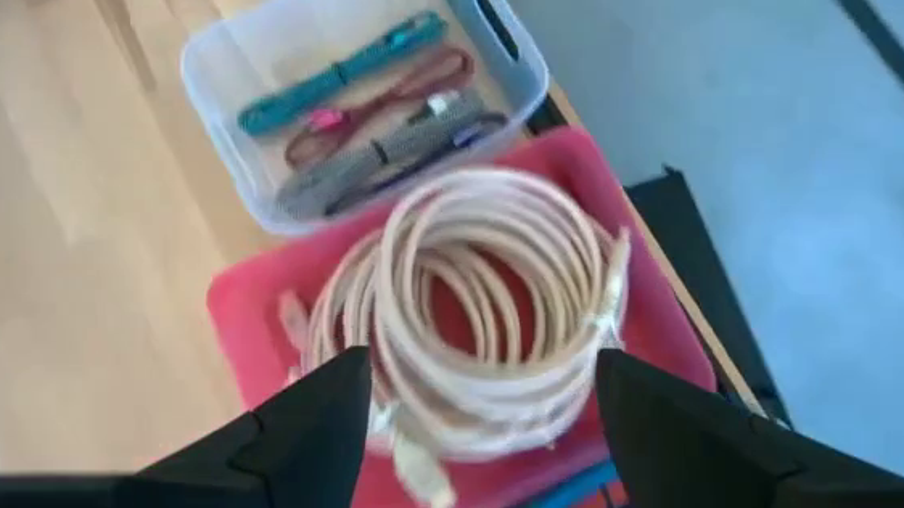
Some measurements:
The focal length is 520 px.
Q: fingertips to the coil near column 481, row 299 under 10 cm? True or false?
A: False.
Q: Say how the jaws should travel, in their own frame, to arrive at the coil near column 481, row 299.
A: 1.4 cm to the right, 6.5 cm down, 19.3 cm forward.
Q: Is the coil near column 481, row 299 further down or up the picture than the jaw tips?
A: Up.
